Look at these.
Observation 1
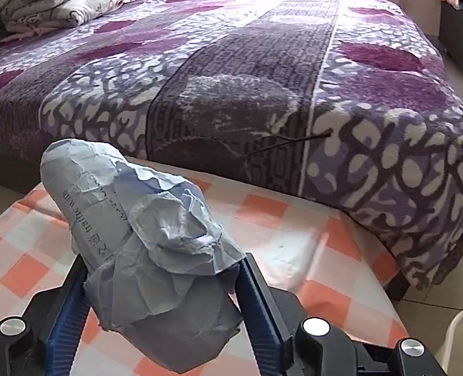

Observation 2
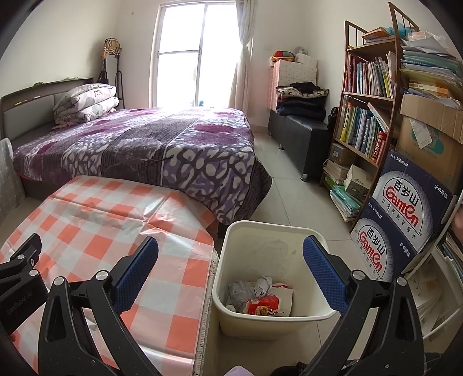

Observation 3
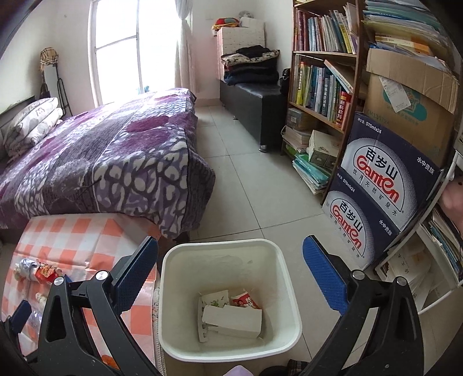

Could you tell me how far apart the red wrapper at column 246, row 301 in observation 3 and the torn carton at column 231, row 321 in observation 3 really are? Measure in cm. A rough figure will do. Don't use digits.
Seven centimetres
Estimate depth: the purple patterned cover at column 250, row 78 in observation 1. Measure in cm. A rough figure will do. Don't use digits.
Fifty-five centimetres
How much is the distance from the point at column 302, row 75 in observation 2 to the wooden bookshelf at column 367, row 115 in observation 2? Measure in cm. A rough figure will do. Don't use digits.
One hundred twenty-six centimetres
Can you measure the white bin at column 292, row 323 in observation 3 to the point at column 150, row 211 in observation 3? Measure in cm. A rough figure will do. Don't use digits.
Forty centimetres
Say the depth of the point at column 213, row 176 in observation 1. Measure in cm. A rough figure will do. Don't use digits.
Fifty centimetres
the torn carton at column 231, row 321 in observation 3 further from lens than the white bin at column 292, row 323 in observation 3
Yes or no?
Yes
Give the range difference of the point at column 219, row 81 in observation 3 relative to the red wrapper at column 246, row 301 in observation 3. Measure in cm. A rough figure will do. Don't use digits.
One hundred sixty-three centimetres
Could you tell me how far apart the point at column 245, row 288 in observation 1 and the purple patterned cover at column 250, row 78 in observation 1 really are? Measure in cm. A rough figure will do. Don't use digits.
Fifty centimetres
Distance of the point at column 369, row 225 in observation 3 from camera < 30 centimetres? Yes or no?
No
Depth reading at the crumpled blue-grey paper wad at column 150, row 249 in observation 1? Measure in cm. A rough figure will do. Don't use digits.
Nine centimetres
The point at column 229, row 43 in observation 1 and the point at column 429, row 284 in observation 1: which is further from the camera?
The point at column 229, row 43 in observation 1
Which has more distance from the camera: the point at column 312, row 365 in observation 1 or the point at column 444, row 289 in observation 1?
The point at column 444, row 289 in observation 1
